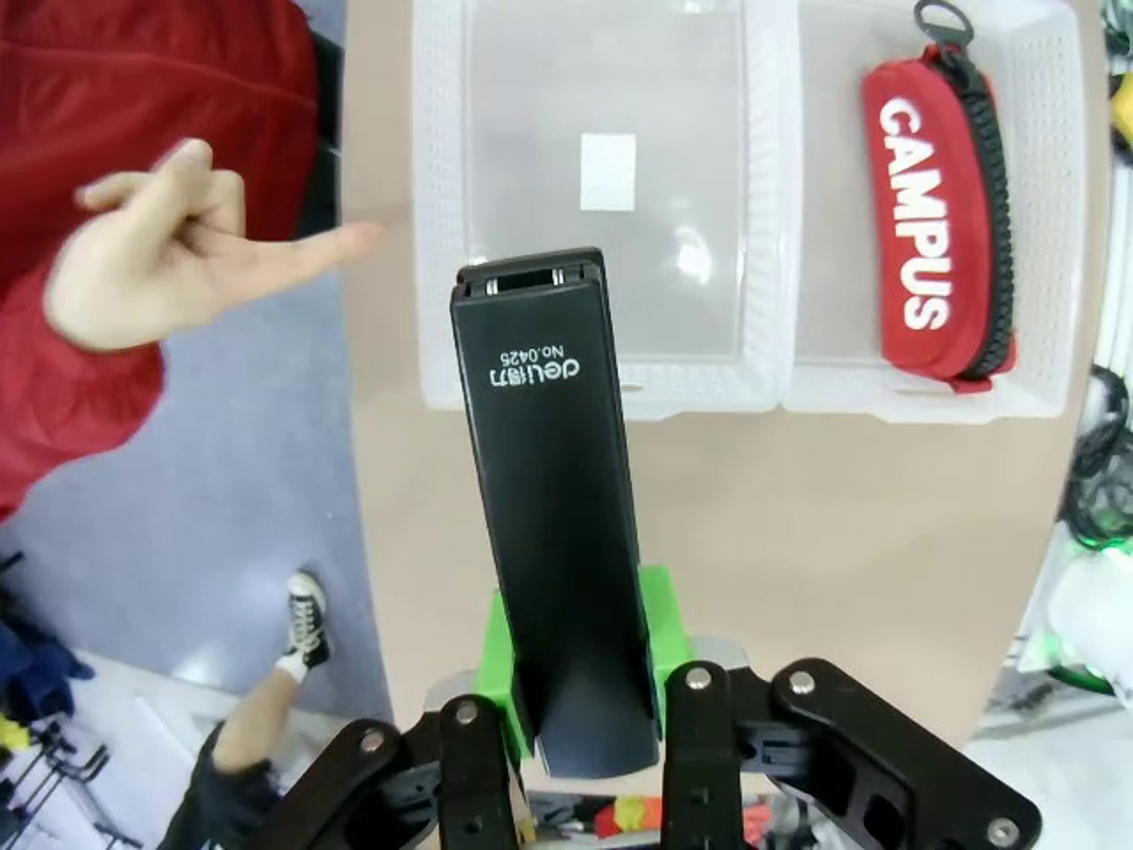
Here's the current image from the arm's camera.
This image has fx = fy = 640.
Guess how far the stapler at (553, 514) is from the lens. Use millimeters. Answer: 117 mm.
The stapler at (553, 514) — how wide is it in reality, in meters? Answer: 0.027 m.
